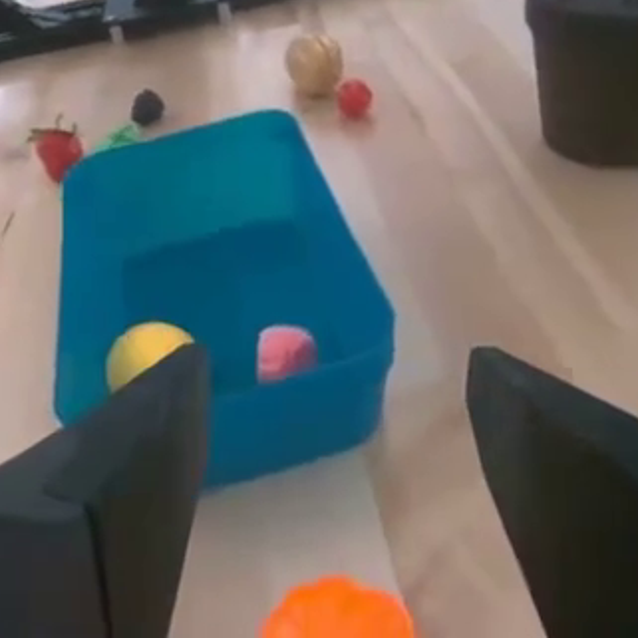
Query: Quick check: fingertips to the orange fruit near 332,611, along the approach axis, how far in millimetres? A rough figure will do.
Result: 54 millimetres
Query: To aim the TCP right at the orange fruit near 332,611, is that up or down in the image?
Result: down
